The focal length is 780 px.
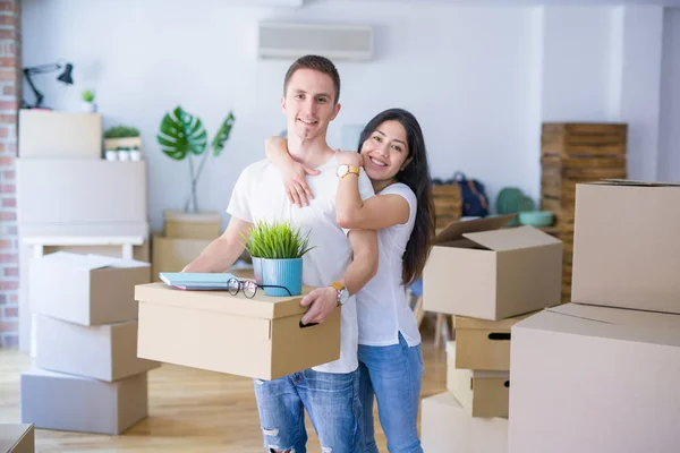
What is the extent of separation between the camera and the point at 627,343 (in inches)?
57.1

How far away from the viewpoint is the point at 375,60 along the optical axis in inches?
239

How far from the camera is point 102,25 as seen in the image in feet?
18.8

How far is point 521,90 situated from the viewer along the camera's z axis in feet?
20.7

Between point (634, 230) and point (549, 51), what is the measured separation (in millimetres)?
4756

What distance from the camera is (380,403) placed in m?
2.05

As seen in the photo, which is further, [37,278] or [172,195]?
[172,195]

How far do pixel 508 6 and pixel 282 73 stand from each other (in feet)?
6.20

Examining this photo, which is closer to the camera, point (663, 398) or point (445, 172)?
point (663, 398)

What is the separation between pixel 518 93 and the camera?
6.31 meters

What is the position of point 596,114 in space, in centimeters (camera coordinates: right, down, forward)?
(204, -89, 619)

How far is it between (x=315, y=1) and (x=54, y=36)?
1.93 meters

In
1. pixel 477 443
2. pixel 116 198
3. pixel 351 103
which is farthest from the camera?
pixel 351 103

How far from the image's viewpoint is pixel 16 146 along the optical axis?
5.27 meters

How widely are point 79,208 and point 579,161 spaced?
3601mm

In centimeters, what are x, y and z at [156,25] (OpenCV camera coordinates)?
(-136, -150, 579)

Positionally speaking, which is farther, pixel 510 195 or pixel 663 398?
pixel 510 195

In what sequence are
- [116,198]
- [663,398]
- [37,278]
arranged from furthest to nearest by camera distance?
1. [116,198]
2. [37,278]
3. [663,398]

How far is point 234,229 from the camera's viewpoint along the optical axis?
6.45ft

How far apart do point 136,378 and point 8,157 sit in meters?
2.35

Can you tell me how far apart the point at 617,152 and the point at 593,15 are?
1150 millimetres

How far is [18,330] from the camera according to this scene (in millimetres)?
5328

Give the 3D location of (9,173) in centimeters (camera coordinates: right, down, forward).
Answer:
(-224, -36, 527)
